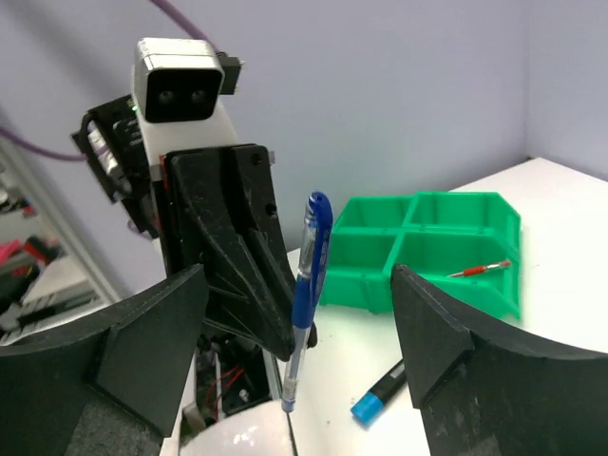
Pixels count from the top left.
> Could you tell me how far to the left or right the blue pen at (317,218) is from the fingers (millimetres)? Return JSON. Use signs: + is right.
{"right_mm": 8}
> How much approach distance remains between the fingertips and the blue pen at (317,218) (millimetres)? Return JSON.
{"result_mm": 6}
